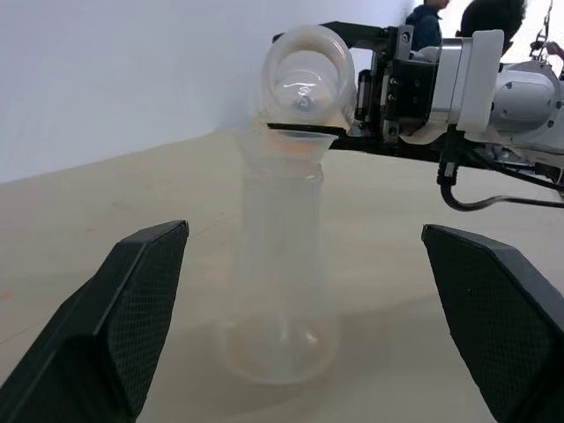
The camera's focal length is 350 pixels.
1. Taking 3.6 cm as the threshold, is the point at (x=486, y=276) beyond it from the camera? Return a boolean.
True
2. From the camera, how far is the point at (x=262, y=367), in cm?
Roughly 23 cm from the viewpoint.
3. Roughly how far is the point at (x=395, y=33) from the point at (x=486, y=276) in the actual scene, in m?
Roughly 0.18 m in a straight line.
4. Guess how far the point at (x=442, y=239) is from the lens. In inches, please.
It's 4 in away.
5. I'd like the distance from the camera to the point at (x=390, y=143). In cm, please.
The depth is 23 cm.
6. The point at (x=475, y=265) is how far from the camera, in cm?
Close to 8 cm.
